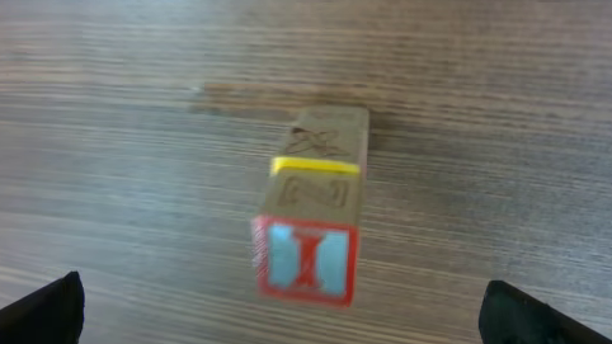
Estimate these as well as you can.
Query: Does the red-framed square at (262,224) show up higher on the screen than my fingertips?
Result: Yes.
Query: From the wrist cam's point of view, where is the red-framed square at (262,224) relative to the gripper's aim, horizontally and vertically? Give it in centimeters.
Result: Left: 0.6 cm, then up: 0.1 cm.
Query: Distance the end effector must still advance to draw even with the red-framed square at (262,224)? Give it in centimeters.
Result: 2.8 cm.
